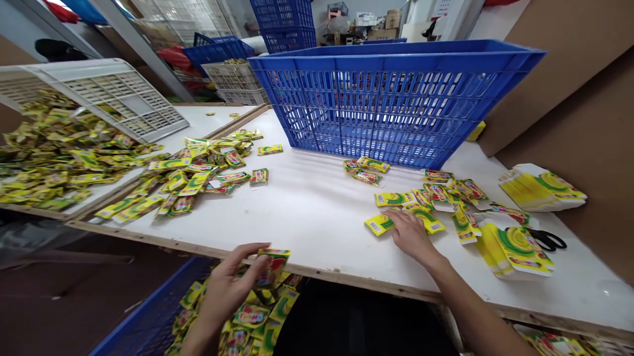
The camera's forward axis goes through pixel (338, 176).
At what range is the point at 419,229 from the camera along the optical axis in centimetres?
33.4

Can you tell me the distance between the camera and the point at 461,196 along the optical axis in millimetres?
474

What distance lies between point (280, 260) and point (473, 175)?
710 mm

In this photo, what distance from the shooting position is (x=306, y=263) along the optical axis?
0.38m

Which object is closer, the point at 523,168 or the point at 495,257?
the point at 495,257

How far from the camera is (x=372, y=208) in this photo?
0.47m

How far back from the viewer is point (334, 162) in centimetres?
65.7

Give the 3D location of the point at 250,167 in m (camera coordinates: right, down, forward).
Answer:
(-0.367, -0.048, 0.658)

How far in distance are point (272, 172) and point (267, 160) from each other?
0.366 ft

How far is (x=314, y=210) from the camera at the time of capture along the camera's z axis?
47.2 centimetres

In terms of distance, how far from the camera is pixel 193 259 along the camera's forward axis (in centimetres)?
61.3

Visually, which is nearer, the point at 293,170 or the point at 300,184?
the point at 300,184

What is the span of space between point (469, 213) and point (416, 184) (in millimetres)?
177

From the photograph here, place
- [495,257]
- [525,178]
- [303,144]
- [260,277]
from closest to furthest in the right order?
[260,277], [495,257], [525,178], [303,144]

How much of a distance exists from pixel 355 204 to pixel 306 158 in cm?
35.6

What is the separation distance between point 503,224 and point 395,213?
0.25 metres

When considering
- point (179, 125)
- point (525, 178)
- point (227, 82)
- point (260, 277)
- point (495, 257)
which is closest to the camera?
point (260, 277)

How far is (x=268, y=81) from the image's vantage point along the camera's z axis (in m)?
0.49

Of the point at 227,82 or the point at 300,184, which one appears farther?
the point at 227,82

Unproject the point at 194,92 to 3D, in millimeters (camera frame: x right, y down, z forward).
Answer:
(-2194, -1693, 2389)

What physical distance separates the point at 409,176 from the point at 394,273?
0.39 m

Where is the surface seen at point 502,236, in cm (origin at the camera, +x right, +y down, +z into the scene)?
(35.6, 17.4, 34.1)

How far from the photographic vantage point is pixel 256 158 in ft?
2.33
